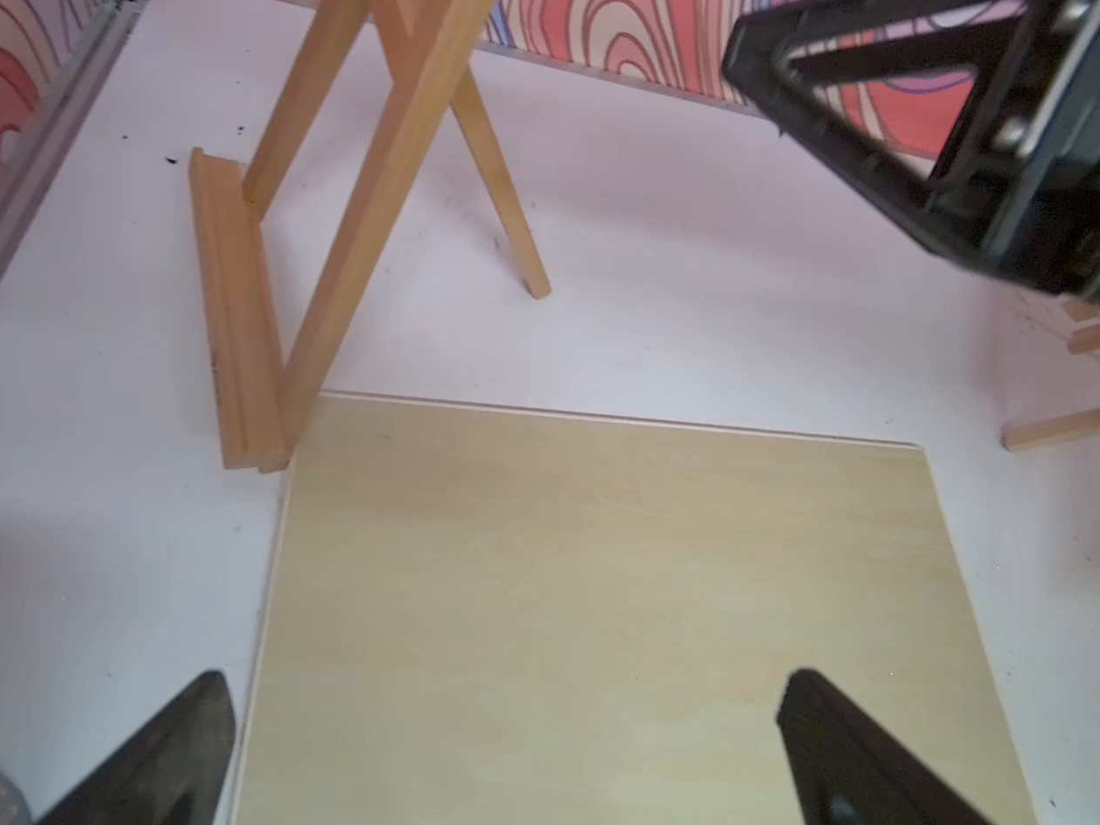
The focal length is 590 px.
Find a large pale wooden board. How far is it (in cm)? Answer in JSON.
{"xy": [552, 595], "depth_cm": 34.5}
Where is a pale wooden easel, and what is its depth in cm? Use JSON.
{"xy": [1089, 424], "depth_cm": 42.9}
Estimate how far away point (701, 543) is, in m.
0.38
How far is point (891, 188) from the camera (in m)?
0.14
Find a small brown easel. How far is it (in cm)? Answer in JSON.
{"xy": [429, 23], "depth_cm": 19.7}
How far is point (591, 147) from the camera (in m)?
0.52
